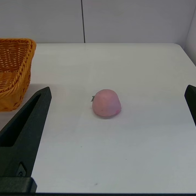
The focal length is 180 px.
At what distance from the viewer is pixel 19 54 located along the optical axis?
1.446 ft

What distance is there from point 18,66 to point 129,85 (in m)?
0.295

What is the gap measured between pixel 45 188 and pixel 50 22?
23.00 inches

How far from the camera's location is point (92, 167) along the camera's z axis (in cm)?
29.2

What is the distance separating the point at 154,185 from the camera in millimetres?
265

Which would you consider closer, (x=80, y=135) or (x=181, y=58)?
(x=80, y=135)

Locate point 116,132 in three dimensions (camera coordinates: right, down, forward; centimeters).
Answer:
(3.7, 6.9, 34.8)

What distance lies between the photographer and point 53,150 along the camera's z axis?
0.321m

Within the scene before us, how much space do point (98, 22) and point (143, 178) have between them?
56.0cm

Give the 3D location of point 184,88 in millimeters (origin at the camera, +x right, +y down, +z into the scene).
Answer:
(227, -25, 455)

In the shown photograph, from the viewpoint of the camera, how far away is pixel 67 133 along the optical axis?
1.153 feet

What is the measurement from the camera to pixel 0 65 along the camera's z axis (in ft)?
1.500

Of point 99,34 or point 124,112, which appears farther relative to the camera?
point 99,34

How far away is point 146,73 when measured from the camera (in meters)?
0.515

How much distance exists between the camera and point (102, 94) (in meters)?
0.356

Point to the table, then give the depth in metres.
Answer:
(144,152), 0.310 metres

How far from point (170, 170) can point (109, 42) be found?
1.788 feet

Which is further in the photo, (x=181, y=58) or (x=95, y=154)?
(x=181, y=58)

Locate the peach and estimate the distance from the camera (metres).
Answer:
(106, 103), 0.350 metres
